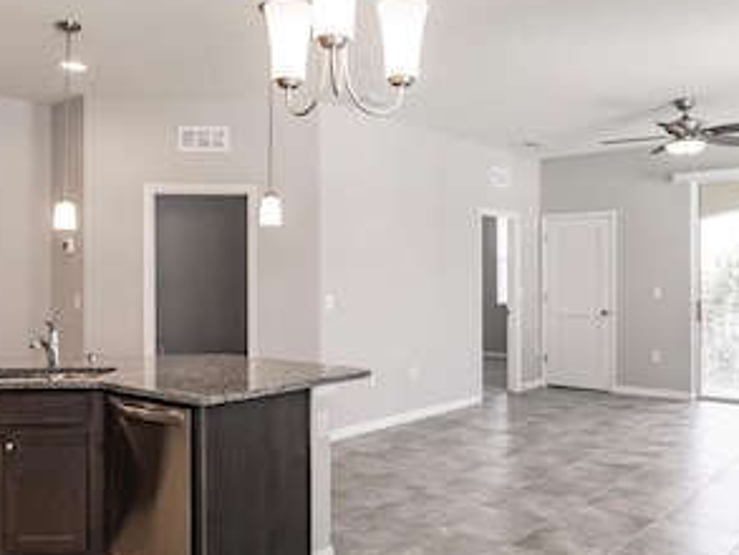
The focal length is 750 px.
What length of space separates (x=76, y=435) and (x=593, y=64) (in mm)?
3871

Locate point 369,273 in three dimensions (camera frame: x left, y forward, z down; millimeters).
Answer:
(-9, 6467, -30)

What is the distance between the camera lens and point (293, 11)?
2.11 m

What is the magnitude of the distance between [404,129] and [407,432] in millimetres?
2710

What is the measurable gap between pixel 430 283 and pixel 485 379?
2.97 m

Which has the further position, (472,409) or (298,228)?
(472,409)

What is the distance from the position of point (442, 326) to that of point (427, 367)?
45 cm

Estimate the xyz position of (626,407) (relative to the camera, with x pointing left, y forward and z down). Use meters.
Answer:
(-2.64, 7.64, 1.33)

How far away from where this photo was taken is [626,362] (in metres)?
8.42

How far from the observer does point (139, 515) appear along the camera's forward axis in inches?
131

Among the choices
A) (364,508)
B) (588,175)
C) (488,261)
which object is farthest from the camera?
(488,261)

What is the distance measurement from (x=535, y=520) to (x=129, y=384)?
2.33 m

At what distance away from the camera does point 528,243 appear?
8859 millimetres

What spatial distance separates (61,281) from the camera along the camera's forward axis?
20.2 feet

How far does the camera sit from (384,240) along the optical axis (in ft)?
21.8

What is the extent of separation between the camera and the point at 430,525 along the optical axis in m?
4.12

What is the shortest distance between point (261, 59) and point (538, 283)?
5097mm

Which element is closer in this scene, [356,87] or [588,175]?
[356,87]

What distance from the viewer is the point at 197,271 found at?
805 cm

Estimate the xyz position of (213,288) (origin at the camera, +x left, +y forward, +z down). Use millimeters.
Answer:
(1653, 8063, 124)

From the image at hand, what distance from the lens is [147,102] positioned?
5.90m

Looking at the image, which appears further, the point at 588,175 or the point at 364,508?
the point at 588,175

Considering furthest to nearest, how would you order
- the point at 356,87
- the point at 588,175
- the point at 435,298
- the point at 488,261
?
the point at 488,261 > the point at 588,175 > the point at 435,298 > the point at 356,87
